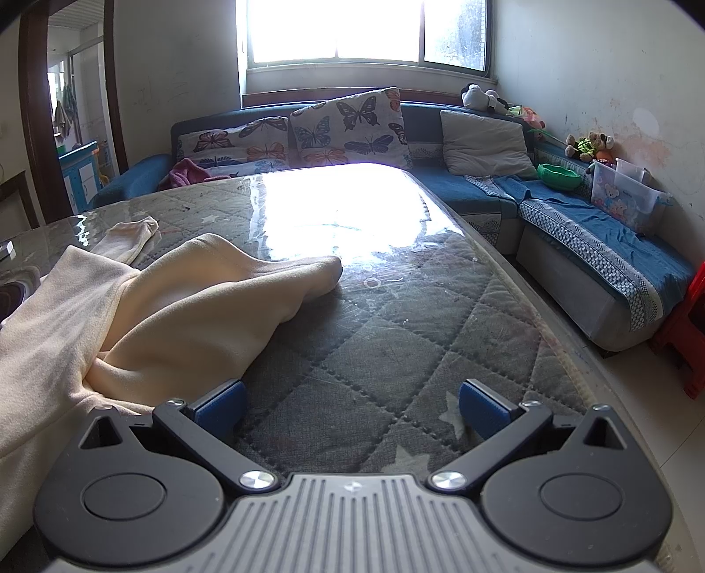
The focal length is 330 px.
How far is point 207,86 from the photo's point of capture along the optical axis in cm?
139.5

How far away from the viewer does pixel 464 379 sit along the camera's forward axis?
16.1 cm

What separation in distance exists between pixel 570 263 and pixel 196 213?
4.242 ft

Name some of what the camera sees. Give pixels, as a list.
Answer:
- garment [154, 309]

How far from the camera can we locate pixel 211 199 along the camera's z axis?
38.6 centimetres

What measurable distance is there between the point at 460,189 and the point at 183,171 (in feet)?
4.20

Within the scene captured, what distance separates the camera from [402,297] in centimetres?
21.7

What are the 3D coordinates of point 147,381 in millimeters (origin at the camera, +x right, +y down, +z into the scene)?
(-99, 36, 131)

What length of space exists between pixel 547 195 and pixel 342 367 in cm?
164.2

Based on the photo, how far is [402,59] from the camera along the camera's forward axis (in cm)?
208.0

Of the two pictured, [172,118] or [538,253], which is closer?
[538,253]

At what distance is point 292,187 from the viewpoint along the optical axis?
0.40 meters

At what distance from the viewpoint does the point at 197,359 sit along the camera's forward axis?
0.14 metres

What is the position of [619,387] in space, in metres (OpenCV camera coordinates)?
(0.972, 0.300, 0.876)

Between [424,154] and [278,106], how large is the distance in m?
0.88

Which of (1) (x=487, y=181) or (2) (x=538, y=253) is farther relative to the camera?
(1) (x=487, y=181)

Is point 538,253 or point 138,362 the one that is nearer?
point 138,362

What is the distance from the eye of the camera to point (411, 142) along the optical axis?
169.7cm
